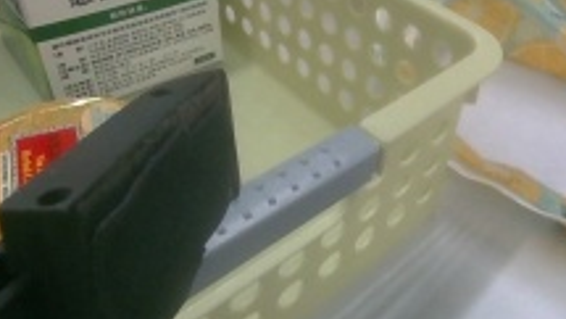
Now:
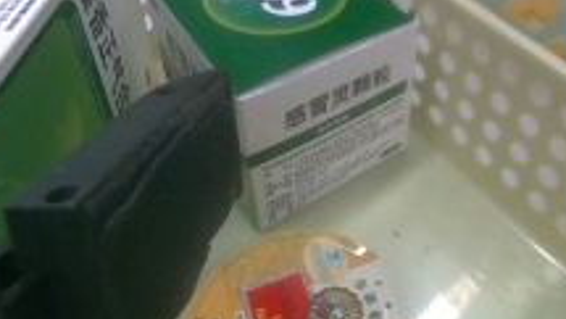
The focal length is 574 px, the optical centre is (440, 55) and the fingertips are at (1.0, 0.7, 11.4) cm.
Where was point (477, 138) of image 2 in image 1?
[277, 38]
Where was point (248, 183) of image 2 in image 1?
[37, 58]
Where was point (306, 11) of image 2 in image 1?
out of view
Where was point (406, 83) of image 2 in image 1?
out of view
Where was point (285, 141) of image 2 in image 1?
[73, 19]
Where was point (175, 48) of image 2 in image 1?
out of view
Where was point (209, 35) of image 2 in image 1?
out of view
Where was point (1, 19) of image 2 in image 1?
out of view
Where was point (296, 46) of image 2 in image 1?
out of view
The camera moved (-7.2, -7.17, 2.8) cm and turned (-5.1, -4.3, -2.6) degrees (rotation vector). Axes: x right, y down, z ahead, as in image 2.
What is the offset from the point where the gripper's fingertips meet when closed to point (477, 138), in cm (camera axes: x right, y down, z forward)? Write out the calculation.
Match in image 1: (277, 38)
Lens distortion: small
Without the rotation = (277, 38) rotated by (5.1, 4.3, 2.6) degrees = (324, -19)
Parallax in y = -19 − 138 = -157 px
Pixels from centre = -19 − 55 = -74 px
Depth = (focal length × move down − pixels from centre × move ahead) ÷ parallax = (574 × (-7.17) − (-74) × 2.8) ÷ (-157) = (-4115.58 − (-207.2)) ÷ (-157) = -3908.38 ÷ (-157) = 24.9 cm
Right of the camera = (x − centre x) × depth ÷ focal length = (477 − 440) × 24.9 ÷ 574 = 1.6 cm
Down from the camera = (y − centre y) × depth ÷ focal length = (138 − 55) × 24.9 ÷ 574 = 3.6 cm
Offset = (right, down, depth) − fingertips = (1.6, 3.6, 24.9) − (1.0, 0.7, 11.4) = (0.6, 2.9, 13.5) cm
Would closing now pinch that exact spot? no
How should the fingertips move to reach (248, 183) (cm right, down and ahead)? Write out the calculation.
Match in image 1: (37, 58)
Lens distortion: small
Without the rotation = (37, 58) rotated by (5.1, 4.3, 2.6) degrees = (98, -9)
Parallax in y = -9 − 183 = -192 px
Pixels from centre = -9 − 55 = -64 px
Depth = (focal length × move down − pixels from centre × move ahead) ÷ parallax = (574 × (-7.17) − (-64) × 2.8) ÷ (-192) = (-4115.58 − (-179.2)) ÷ (-192) = -3936.38 ÷ (-192) = 20.5 cm
Right of the camera = (x − centre x) × depth ÷ focal length = (248 − 440) × 20.5 ÷ 574 = -6.9 cm
Down from the camera = (y − centre y) × depth ÷ focal length = (183 − 55) × 20.5 ÷ 574 = 4.6 cm
Offset = (right, down, depth) − fingertips = (-6.9, 4.6, 20.5) − (1.0, 0.7, 11.4) = (-7.9, 3.9, 9.1) cm
Would closing now pinch that exact spot? no
